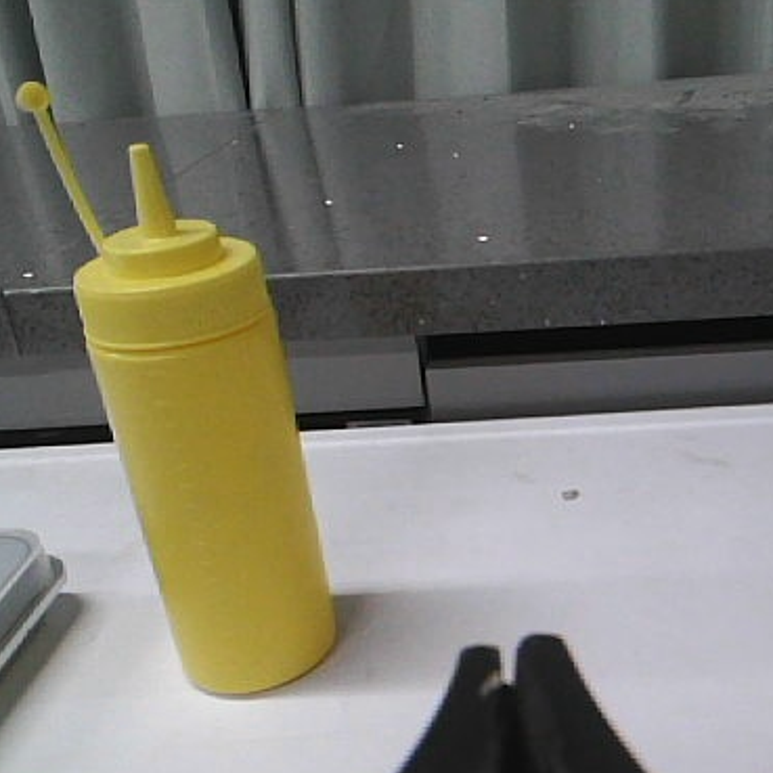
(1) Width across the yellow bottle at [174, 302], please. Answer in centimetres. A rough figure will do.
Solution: about 6 centimetres
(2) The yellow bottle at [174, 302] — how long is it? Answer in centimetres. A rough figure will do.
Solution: about 20 centimetres
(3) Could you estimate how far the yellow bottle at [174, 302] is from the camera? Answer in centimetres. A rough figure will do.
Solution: about 33 centimetres
